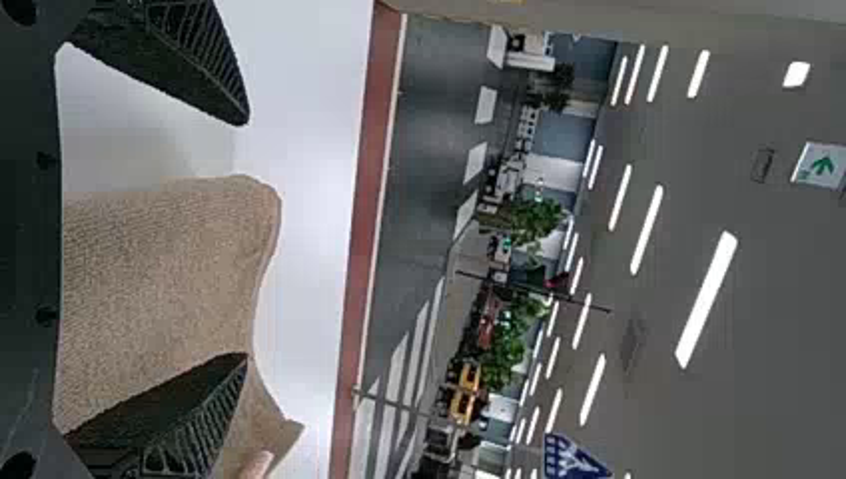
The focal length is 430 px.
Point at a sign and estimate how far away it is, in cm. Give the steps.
Position in the image: (821, 166)
Opposite edges: (817, 186), (823, 145)
Apparent size = sqrt((823 - 817)^2 + (186 - 145)^2) = 41 px
Physical size: about 22.6 cm
Depth = focal length * physical size / apparent size = 430 * 22.6 / 41 = 237.0 cm
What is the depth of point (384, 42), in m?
2.600
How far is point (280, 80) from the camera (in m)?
0.337
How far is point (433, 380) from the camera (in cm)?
800.8
